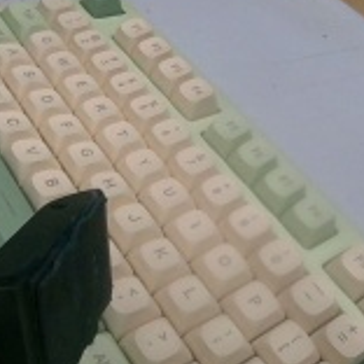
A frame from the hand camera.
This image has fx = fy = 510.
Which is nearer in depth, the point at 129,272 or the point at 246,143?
the point at 129,272
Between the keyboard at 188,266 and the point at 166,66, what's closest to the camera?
the keyboard at 188,266
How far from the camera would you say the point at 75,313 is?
approximately 0.083 m
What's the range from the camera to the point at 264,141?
approximately 0.231 m
